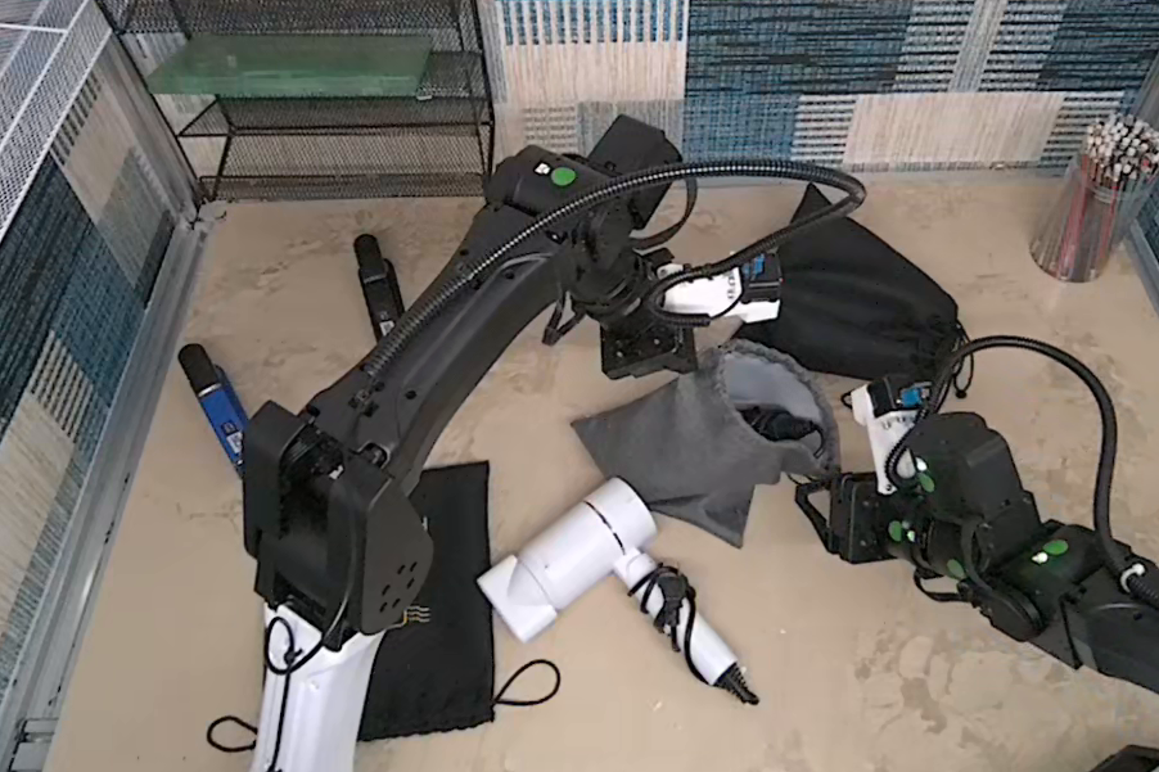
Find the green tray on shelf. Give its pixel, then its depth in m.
(226, 67), 1.006 m
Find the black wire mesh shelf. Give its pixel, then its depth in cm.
(287, 53), 108.9 cm
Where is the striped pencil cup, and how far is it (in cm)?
(1076, 240), 108.8 cm
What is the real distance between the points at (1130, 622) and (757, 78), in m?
0.752
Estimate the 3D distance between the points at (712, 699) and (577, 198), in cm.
48.2
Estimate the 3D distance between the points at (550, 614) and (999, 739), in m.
0.394
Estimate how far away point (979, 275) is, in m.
1.143
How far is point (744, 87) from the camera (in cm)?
117.3
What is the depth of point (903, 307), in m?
1.011
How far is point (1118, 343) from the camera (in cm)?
109.0
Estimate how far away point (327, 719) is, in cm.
59.2
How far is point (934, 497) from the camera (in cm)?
69.3
